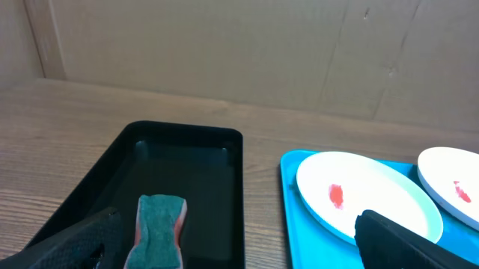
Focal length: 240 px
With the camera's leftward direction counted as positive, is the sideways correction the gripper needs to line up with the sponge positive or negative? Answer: positive
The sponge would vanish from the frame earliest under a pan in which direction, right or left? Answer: right
